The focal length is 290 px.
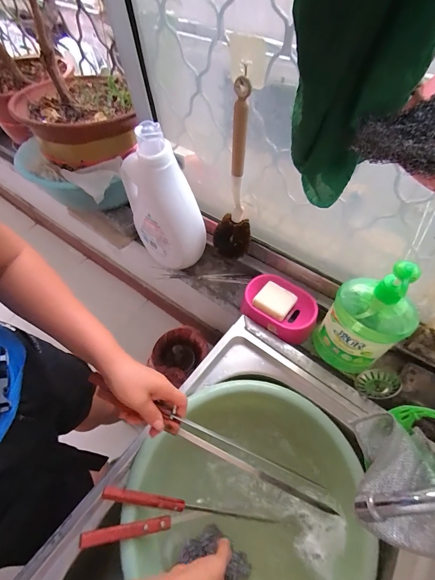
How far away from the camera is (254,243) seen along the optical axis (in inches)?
25.59

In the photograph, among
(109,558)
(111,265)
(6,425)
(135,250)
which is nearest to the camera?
(6,425)

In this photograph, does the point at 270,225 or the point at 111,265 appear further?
the point at 111,265

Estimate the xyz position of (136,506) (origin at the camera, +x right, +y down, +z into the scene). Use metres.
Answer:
(-0.126, 0.339, 0.449)

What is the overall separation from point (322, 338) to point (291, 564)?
14.62 inches

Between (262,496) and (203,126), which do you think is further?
(203,126)

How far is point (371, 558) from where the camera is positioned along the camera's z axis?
17.58 inches

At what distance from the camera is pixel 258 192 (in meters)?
0.775

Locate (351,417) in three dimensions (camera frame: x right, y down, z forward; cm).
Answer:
(23.2, 22.1, 50.1)

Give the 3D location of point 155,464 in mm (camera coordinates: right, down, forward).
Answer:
(-111, 315, 520)

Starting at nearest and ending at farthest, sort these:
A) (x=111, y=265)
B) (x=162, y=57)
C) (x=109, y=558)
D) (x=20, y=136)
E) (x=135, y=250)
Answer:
(x=109, y=558), (x=162, y=57), (x=20, y=136), (x=135, y=250), (x=111, y=265)

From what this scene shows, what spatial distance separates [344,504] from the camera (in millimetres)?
488

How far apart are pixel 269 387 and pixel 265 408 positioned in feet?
0.157

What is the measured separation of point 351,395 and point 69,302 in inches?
19.38

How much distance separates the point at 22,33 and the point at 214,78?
753 mm

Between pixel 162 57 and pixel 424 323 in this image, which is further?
pixel 162 57

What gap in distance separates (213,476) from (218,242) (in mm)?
464

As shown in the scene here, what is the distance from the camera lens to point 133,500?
1.424 ft

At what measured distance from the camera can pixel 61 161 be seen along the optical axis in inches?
27.26

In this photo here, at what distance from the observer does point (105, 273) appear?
1.578m

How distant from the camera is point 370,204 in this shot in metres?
0.611

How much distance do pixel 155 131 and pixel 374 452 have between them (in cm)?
56.4

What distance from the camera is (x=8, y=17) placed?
89.4 centimetres
